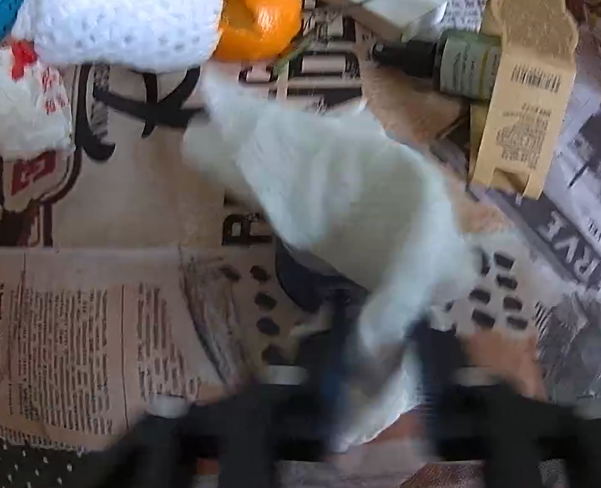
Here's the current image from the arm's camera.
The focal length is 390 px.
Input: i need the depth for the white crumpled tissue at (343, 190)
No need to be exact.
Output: Roughly 11 cm.
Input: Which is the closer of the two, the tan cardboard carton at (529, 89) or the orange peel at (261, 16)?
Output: The tan cardboard carton is the nearer one.
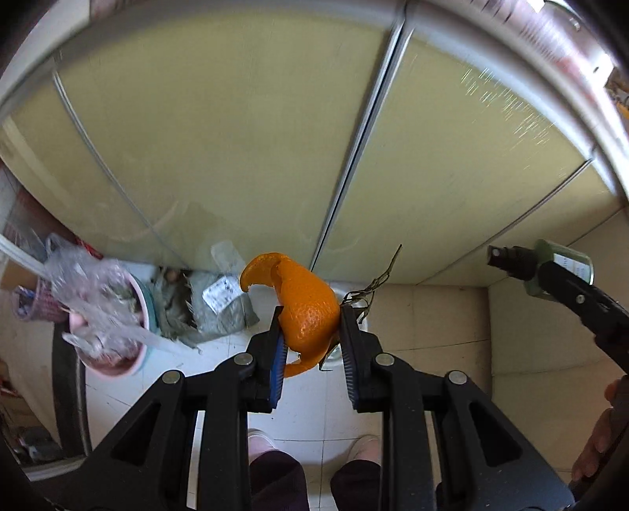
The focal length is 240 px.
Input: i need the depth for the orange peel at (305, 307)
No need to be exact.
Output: Roughly 11 cm.
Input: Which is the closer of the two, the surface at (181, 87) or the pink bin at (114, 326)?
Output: The surface at (181, 87) is the nearer one.
